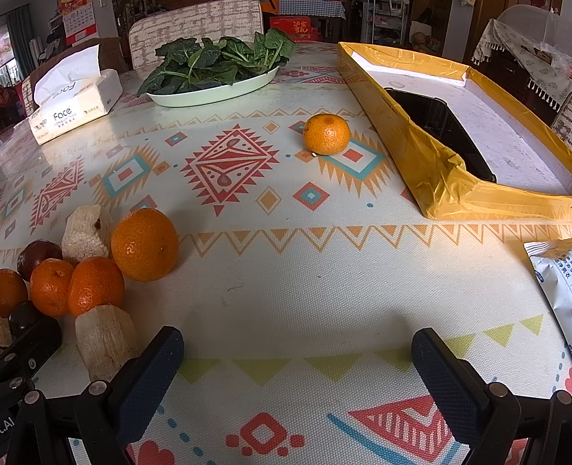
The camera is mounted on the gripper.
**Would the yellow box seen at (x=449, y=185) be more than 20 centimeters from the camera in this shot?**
No.

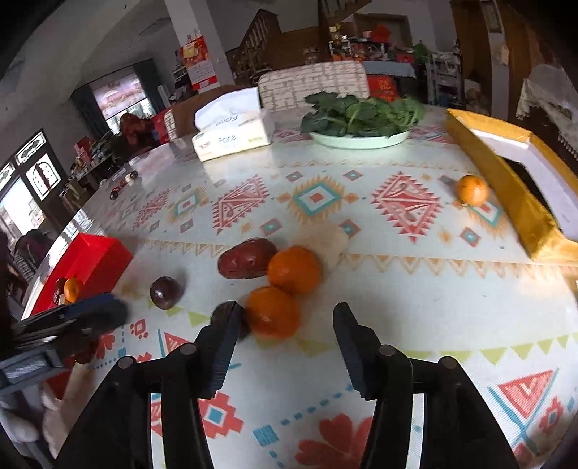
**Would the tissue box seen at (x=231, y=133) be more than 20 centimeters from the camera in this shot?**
Yes.

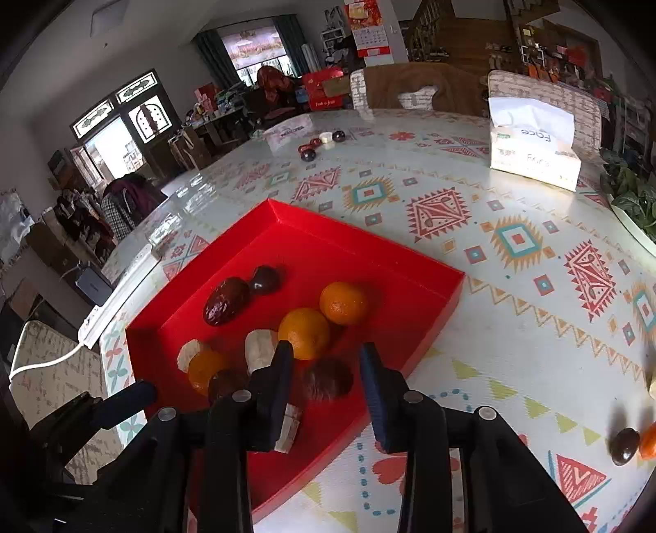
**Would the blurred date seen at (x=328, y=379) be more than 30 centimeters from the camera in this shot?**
No.

